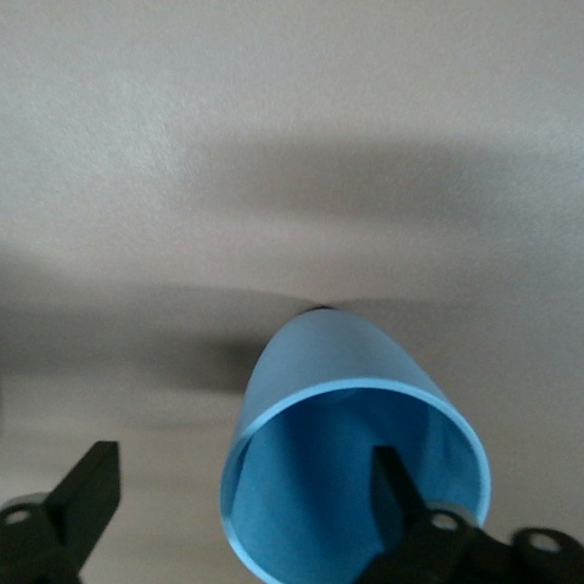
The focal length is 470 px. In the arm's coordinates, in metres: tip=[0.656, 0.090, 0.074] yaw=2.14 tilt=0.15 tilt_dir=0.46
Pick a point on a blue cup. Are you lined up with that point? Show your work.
Blue cup: pixel (280, 487)
Where the gripper would land: (245, 475)
Offset right in the picture ~ 0.012 m
Offset up in the picture ~ -0.015 m
Picture right, in the arm's axes = (cos(yaw), sin(yaw)) = (cos(2.14), sin(2.14)) = (-0.539, 0.842)
Picture up, in the arm's axes = (-sin(yaw), cos(yaw)) = (-0.842, -0.539)
Move = offset right * picture right + offset up * picture up = 0.012 * (-0.539, 0.842) + (-0.015) * (-0.842, -0.539) = (0.006, 0.018) m
Goal = tip + move = (0.656, 0.090) + (0.006, 0.018) = (0.662, 0.108) m
Distance to move = sqrt(0.006**2 + 0.018**2) = 0.019 m
Lined up (within 0.02 m)? 0.019 < 0.02, so yes
